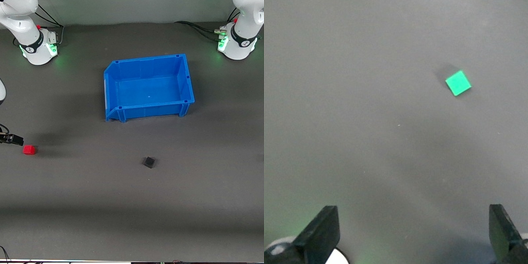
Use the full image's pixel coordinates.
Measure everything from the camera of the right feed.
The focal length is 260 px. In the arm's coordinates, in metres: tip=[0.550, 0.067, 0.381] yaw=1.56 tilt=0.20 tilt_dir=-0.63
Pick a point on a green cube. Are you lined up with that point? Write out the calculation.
Green cube: at (458, 82)
Going straight down, the gripper lands at: (447, 108)
Offset right in the picture ≈ 0.022 m
Offset up in the picture ≈ 0.055 m
Picture right, in the arm's axes = (cos(yaw), sin(yaw)) = (cos(1.56), sin(1.56)) = (0.011, 1.000)
Picture up, in the arm's axes = (-sin(yaw), cos(yaw)) = (-1.000, 0.011)
Move = offset right * picture right + offset up * picture up = 0.022 * (0.011, 1.000) + 0.055 * (-1.000, 0.011) = (-0.055, 0.023) m
New position = tip + move = (0.550, 0.067) + (-0.055, 0.023) = (0.495, 0.090) m
Length of the move = sqrt((-0.055)^2 + 0.023^2) = 0.060 m
Lined up (within 0.02 m)? 0.060 >= 0.02, so no
